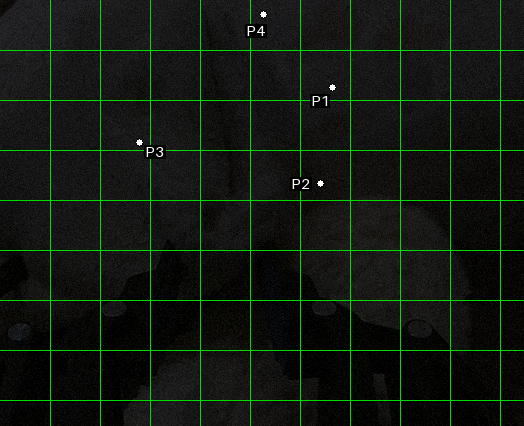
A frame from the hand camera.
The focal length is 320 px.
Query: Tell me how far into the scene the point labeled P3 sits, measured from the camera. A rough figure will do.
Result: roughly 14 cm
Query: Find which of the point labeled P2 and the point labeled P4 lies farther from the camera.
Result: the point labeled P4
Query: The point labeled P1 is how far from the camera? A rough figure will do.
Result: roughly 19 cm
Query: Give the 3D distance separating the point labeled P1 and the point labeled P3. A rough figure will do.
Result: roughly 12 cm
